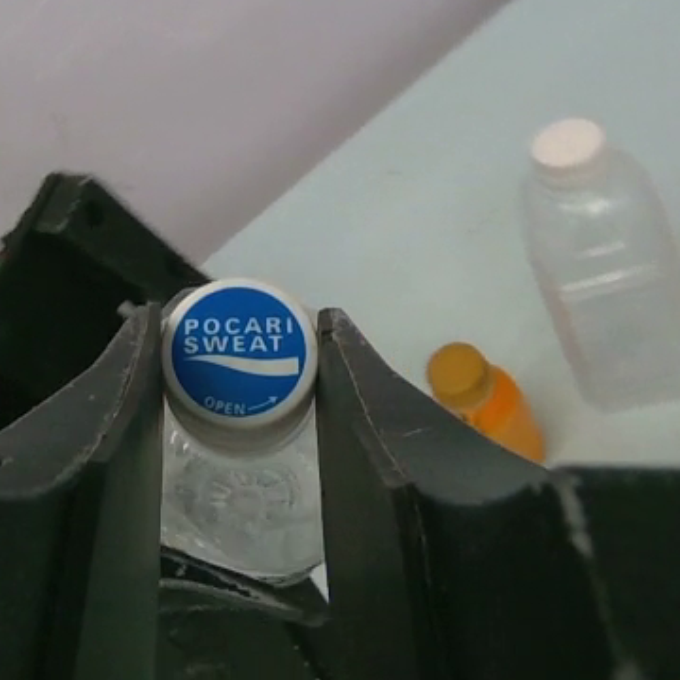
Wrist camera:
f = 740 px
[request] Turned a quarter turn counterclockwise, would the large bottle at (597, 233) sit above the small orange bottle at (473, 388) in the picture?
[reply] yes
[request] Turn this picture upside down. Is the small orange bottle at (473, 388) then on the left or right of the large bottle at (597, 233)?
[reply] right
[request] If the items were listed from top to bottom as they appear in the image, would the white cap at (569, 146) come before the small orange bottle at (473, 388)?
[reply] yes
